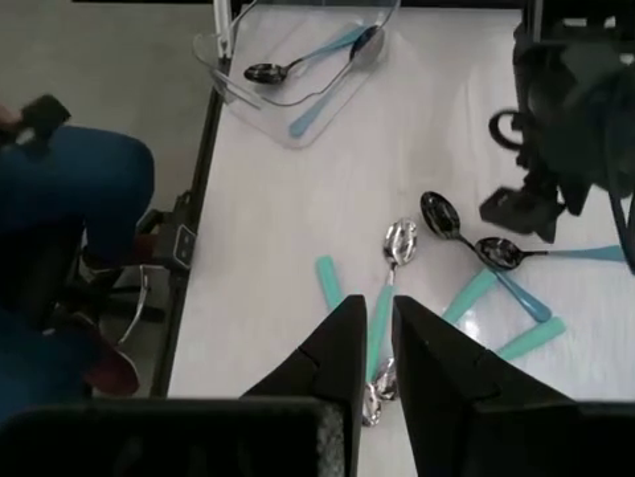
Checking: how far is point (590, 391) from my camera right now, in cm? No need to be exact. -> 45 centimeters
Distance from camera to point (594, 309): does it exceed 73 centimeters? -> No
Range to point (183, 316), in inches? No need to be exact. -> 20 inches
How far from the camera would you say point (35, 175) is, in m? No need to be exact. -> 0.78 meters
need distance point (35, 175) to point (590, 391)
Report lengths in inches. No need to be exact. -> 36 inches
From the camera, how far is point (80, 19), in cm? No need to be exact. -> 179 centimeters
